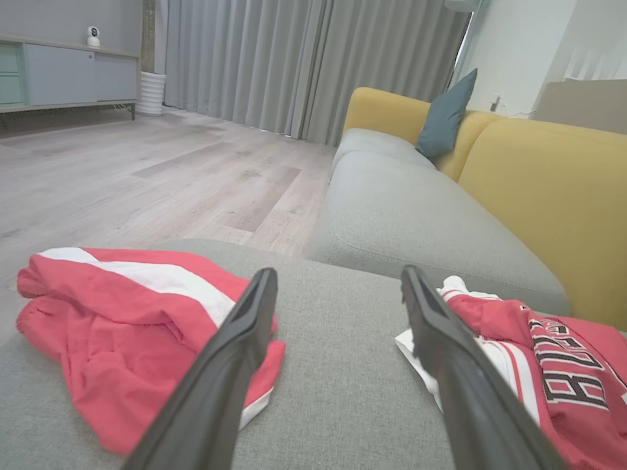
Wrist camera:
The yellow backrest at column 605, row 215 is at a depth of 63.8 cm.
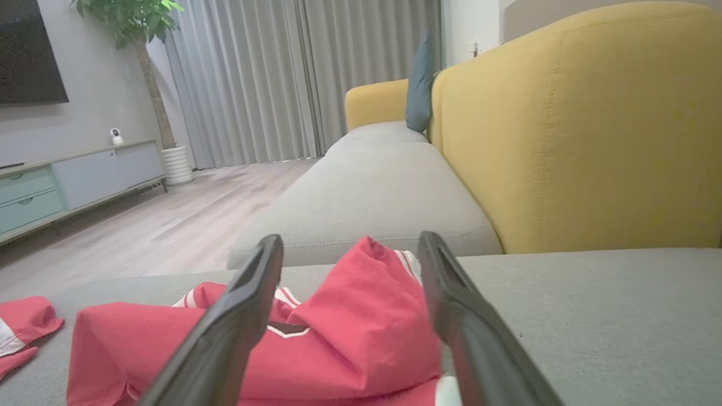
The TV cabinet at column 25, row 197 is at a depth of 180.6 cm.
